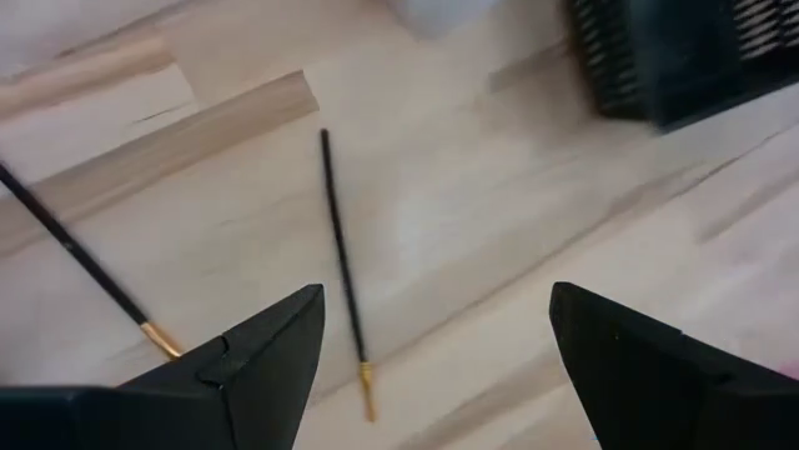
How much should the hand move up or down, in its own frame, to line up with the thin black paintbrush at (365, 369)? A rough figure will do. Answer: Down by 4 in.
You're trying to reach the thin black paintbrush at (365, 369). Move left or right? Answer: Left.
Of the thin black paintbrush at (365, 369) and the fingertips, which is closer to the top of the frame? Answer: The fingertips.
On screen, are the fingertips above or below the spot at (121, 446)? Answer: Above.
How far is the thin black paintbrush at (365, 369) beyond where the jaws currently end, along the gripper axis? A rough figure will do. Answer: 3 in.
